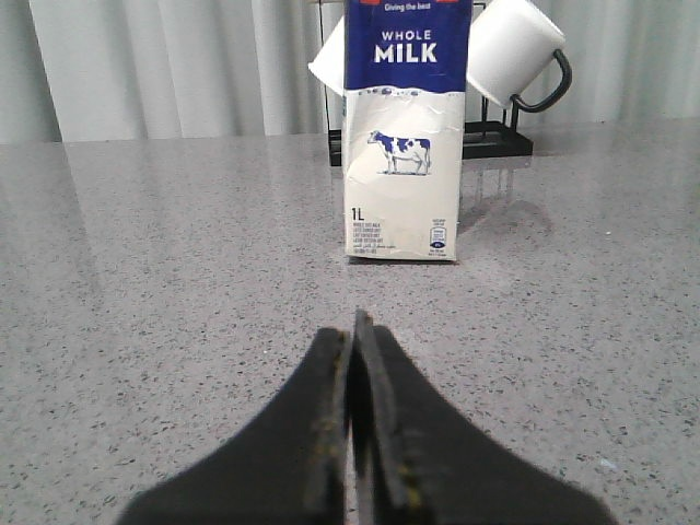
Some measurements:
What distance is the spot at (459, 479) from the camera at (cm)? Approximately 6.3 cm.
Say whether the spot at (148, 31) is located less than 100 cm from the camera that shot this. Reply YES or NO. YES
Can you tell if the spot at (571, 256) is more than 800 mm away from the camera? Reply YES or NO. NO
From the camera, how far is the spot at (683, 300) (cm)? It's about 29.9 cm away.
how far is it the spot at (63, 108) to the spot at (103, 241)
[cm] roughly 42.9 cm
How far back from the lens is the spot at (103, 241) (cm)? It's roughly 42.1 cm from the lens.
